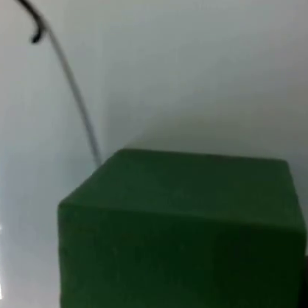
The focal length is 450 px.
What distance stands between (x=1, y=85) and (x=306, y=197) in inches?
4.07

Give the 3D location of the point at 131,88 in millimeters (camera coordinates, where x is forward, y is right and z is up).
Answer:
(140, -7, 21)

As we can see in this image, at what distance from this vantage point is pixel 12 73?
0.148m

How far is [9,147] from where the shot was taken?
0.154 m

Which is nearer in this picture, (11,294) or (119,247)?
(119,247)

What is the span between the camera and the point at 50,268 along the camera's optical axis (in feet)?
0.530

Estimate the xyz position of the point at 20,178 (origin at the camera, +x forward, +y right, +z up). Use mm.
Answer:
(156, -47, -9)

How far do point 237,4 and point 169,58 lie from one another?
24 millimetres

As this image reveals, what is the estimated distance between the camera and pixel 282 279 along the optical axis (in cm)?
9.2

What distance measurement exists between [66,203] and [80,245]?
0.010 m

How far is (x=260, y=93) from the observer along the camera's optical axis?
0.132 m

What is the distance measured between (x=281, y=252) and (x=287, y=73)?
58mm

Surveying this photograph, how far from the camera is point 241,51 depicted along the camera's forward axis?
13.1cm

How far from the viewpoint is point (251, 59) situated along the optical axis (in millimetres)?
131

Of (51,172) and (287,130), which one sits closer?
(287,130)

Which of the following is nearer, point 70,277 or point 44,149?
point 70,277

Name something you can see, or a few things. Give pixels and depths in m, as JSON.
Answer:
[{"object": "green cube", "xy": [182, 240], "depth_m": 0.096}]

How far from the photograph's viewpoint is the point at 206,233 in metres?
0.095
